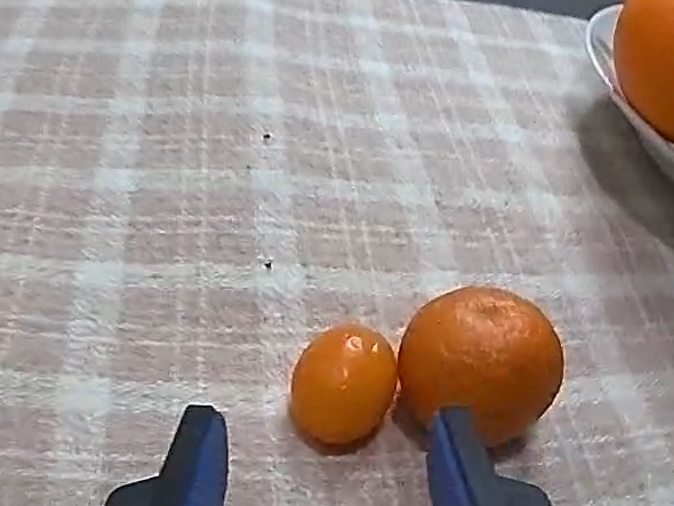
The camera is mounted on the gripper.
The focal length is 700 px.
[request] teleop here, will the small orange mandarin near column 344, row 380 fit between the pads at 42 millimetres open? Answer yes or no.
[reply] Yes
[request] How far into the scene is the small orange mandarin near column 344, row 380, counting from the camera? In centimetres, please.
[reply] Approximately 15.4 centimetres
